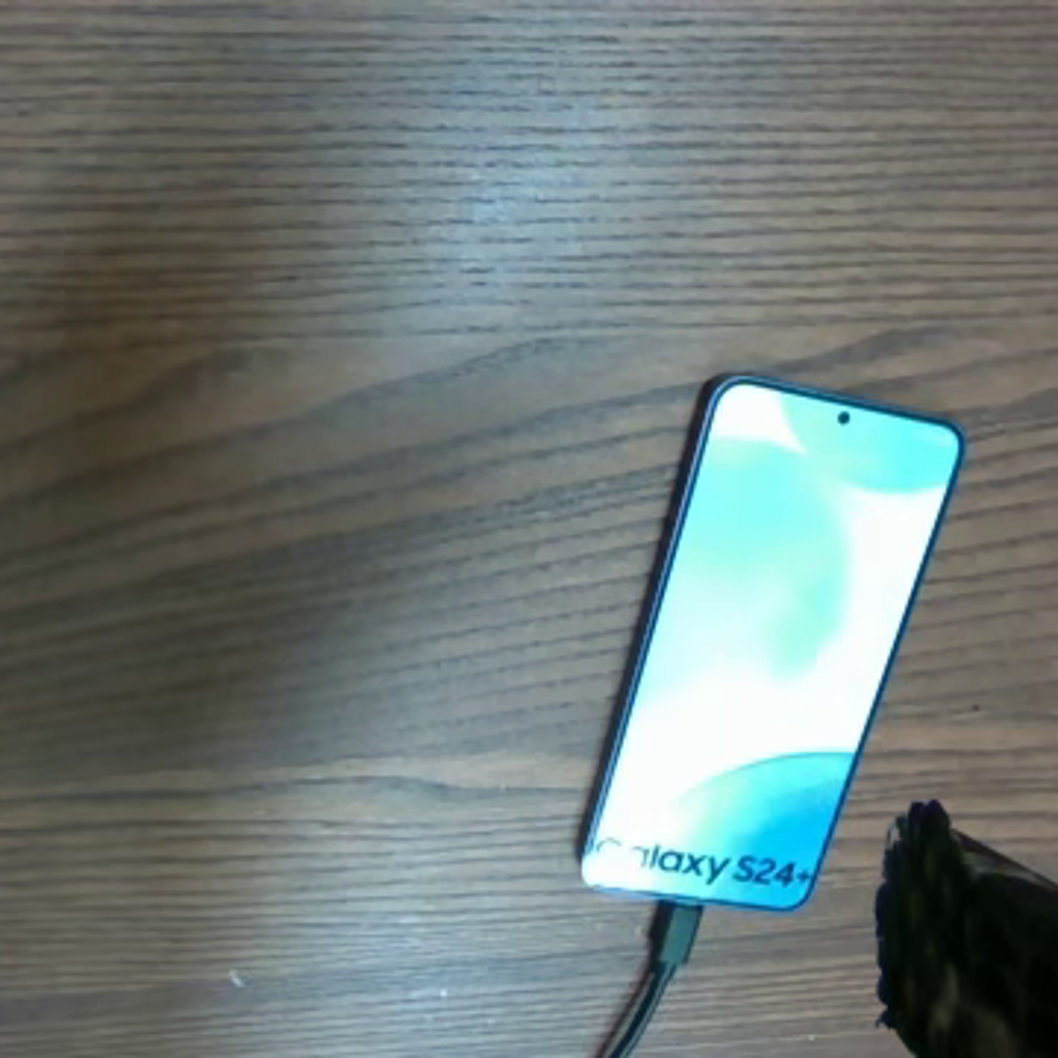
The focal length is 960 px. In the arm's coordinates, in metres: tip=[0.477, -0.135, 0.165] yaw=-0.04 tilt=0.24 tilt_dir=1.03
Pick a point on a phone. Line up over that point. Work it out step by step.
Phone: at (824, 471)
Going straight down, the gripper lands at: (367, 504)
Offset right in the picture ≈ 0.124 m
Offset up in the picture ≈ 0.009 m
Picture right, in the arm's axes = (cos(yaw), sin(yaw)) = (cos(-0.04), sin(-0.04)) = (0.999, -0.040)
Picture up, in the arm's axes = (-sin(yaw), cos(yaw)) = (0.040, 0.999)
Move = offset right × picture right + offset up × picture up = 0.124 × (0.999, -0.040) + 0.009 × (0.040, 0.999) = (0.124, 0.004) m
Goal = tip + move = (0.477, -0.135) + (0.124, 0.004) = (0.601, -0.131) m
Distance to move = √(0.124² + 0.004²) = 0.124 m
Already lined up (within 0.02 m)? 0.124 ≥ 0.02, so no
